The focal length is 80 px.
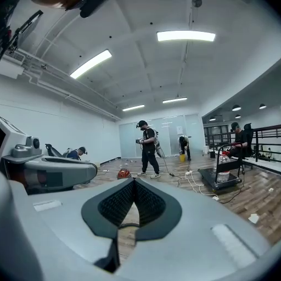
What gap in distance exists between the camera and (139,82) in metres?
3.383

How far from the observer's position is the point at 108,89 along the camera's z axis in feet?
11.561

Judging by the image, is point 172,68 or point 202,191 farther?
point 172,68

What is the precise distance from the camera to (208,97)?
3160mm

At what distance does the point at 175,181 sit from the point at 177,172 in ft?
1.827

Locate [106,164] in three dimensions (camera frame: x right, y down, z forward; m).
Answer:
(-1.719, 1.238, 3.987)

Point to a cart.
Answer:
[225, 176]

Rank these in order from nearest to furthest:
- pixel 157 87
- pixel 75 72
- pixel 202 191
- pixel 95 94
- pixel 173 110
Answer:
1. pixel 202 191
2. pixel 75 72
3. pixel 95 94
4. pixel 157 87
5. pixel 173 110

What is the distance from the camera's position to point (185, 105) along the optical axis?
4.549 meters

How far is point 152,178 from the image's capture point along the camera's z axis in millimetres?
2122

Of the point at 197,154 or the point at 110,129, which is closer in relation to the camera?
the point at 197,154

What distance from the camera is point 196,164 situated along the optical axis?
2.639 meters

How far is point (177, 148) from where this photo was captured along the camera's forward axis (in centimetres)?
468.0

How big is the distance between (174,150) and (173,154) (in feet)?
0.980

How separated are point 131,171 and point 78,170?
297.6cm

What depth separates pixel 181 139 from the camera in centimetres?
341.8

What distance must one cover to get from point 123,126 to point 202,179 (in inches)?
203.28

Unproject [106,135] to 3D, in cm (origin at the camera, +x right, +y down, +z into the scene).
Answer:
(-196.5, -29.4, 452.5)
